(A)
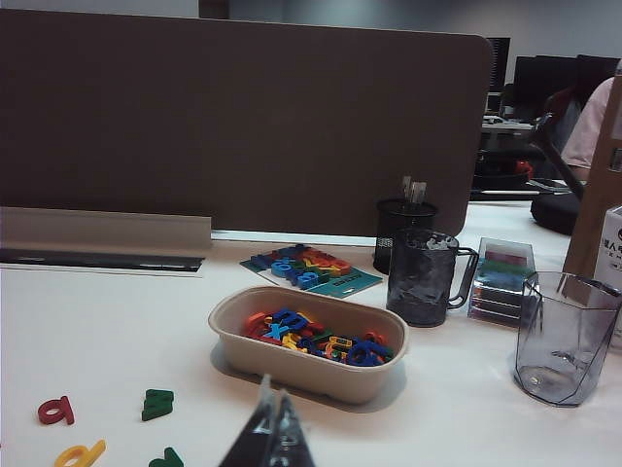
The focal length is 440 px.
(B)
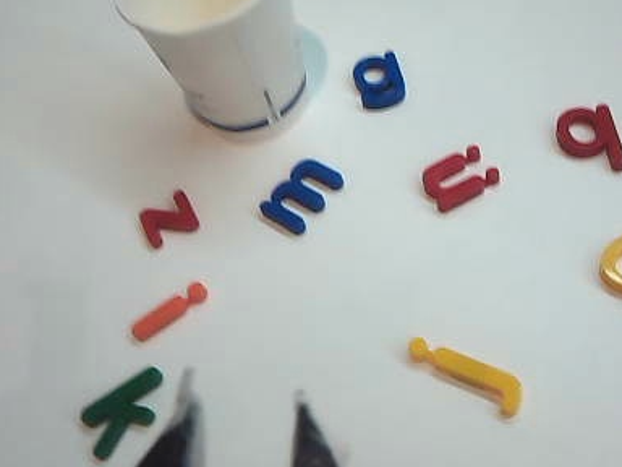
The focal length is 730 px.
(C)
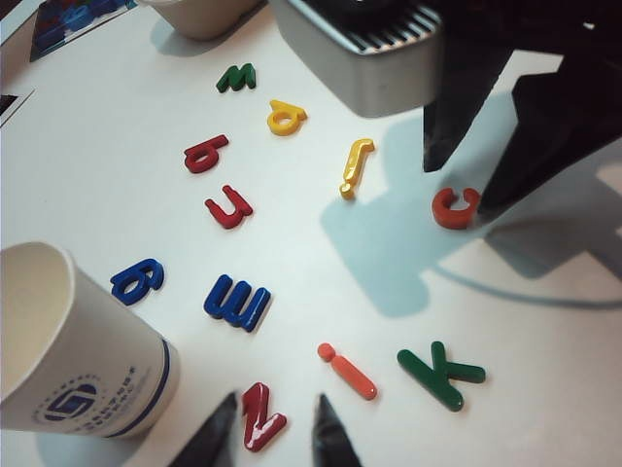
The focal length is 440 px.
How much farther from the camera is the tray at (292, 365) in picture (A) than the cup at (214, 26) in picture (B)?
4.0 inches
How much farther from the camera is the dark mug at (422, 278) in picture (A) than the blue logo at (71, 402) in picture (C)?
13.0 inches
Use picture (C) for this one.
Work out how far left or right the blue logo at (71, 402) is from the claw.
Left: 3.3 inches
